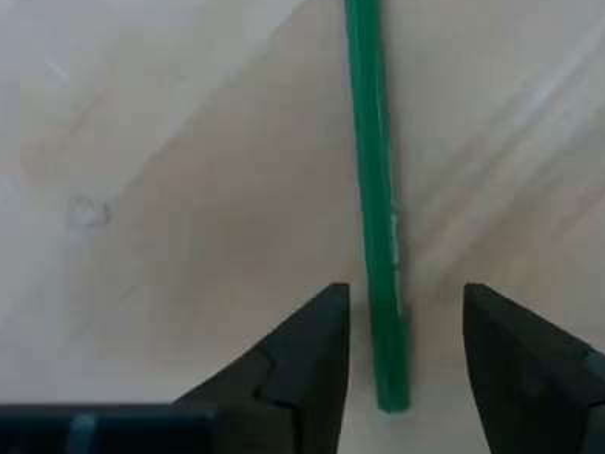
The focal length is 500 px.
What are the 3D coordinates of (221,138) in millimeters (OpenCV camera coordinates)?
(-18, -20, 114)

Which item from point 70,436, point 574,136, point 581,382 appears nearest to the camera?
point 70,436

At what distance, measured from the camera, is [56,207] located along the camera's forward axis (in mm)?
121

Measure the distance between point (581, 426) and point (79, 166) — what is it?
0.111 meters

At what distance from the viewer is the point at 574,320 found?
10.8cm

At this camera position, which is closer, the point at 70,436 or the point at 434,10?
the point at 70,436

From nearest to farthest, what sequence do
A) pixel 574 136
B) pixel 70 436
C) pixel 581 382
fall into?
pixel 70 436 < pixel 581 382 < pixel 574 136

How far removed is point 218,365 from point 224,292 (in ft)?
0.057

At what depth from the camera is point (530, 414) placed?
6.8cm

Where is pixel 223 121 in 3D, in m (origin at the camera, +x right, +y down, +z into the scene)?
(-0.017, -0.024, 0.114)

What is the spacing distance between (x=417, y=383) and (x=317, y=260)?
1.45 inches

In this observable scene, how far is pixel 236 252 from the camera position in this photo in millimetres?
117

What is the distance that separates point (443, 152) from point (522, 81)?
23 millimetres

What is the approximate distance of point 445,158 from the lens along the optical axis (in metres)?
0.108

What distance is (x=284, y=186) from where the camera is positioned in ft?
0.372

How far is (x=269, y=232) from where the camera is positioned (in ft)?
0.377

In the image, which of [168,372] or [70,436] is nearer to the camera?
[70,436]

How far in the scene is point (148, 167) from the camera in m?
0.117

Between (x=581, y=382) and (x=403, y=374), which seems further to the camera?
(x=403, y=374)

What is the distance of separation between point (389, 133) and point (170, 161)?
49 millimetres

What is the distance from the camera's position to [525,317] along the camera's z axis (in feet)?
0.268

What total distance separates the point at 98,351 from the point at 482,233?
0.093m

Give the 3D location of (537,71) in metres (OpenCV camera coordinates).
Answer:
(0.052, -0.034, 0.103)
